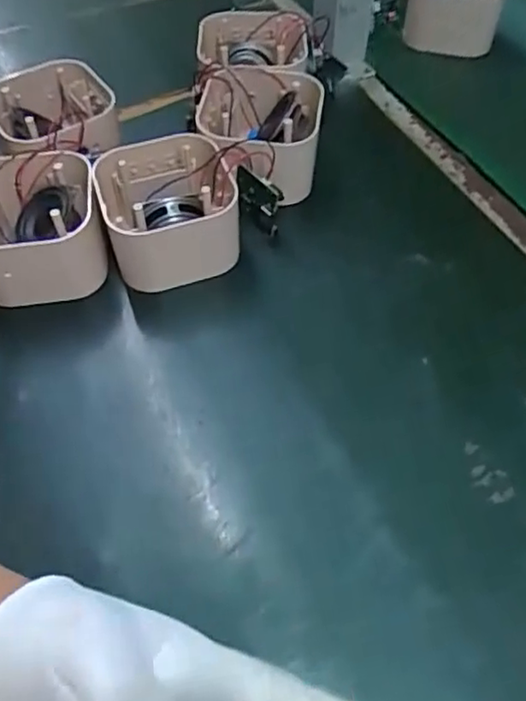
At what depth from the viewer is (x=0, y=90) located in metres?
0.484

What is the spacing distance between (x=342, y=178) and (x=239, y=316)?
15.2 centimetres

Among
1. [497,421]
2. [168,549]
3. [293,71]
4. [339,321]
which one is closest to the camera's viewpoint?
[168,549]

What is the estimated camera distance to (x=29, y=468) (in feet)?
1.227

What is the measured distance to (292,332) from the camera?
1.401 ft

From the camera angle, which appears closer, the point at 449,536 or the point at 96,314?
the point at 449,536

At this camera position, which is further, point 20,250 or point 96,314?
point 96,314

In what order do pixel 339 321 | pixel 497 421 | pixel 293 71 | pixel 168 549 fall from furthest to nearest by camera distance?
pixel 293 71 → pixel 339 321 → pixel 497 421 → pixel 168 549

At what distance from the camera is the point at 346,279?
45.0 cm

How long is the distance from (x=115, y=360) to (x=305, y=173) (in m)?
0.192

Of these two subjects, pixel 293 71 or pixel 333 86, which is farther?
pixel 333 86

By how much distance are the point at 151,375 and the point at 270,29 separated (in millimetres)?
313

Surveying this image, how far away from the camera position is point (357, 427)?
1.277ft

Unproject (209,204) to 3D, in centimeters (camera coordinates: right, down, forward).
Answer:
(-3.6, -9.9, 43.3)

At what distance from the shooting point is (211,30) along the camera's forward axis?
21.09 inches

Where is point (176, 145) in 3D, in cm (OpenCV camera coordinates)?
(-6.2, -14.6, 45.3)

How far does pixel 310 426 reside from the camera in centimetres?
39.2

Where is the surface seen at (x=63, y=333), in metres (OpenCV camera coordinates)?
(-0.134, -0.012, 0.433)

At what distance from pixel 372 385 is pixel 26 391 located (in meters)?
0.216

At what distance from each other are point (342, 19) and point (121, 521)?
450mm

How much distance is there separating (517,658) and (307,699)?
129 mm

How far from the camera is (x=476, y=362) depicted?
0.407 metres

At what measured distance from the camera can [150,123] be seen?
0.556 metres
